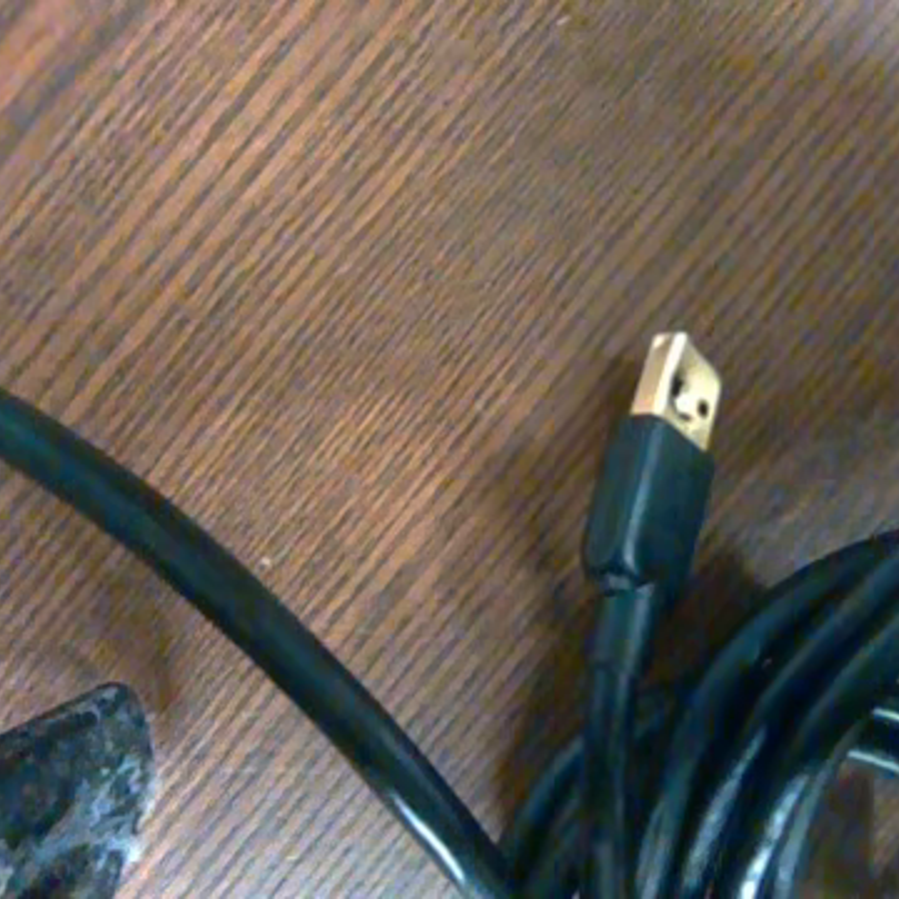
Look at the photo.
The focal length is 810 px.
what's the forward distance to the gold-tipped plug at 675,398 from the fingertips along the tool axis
Approx. 24 mm
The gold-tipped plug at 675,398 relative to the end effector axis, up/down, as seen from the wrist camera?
33 mm up
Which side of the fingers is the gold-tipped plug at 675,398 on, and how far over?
16 mm right
